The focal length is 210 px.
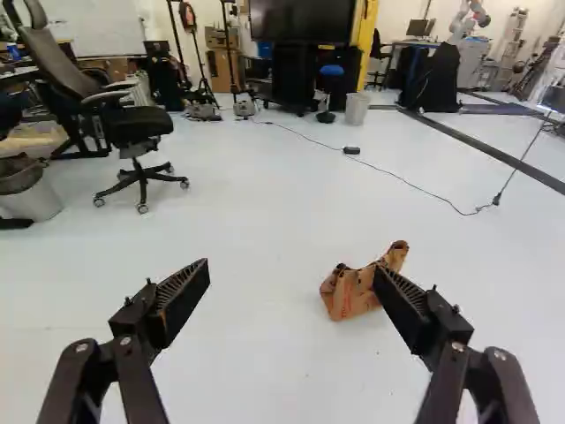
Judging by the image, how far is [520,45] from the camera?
208.98 inches

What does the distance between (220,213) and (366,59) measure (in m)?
5.522

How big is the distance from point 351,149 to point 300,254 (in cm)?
170.6

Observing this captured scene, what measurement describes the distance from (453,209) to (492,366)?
2.026m

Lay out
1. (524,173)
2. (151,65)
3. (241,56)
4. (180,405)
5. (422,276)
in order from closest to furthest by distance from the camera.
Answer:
(180,405) < (422,276) < (524,173) < (151,65) < (241,56)

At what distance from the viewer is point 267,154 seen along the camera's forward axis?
2464mm

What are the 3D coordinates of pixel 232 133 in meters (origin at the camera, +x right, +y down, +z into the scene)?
(-0.817, -1.216, 2.966)

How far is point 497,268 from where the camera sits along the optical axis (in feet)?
4.110

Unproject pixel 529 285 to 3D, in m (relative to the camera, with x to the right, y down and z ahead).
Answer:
(1.373, 0.379, 1.156)

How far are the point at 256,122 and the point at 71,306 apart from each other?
3163 mm

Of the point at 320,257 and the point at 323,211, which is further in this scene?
the point at 323,211

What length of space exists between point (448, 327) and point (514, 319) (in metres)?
1.436

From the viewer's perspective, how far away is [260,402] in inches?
30.19

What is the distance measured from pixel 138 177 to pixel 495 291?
8.318 ft

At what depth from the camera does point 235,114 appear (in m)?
3.612

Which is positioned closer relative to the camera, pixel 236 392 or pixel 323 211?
pixel 236 392

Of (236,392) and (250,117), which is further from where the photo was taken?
(250,117)

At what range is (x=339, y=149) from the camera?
260.1cm

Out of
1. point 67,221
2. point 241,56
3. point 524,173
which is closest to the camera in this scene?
point 67,221

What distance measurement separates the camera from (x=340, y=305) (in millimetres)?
947

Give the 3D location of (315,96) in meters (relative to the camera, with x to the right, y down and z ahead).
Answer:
(0.474, -2.334, 3.975)

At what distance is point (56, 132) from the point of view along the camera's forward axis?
2.682 metres

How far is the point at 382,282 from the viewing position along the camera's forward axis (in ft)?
0.546
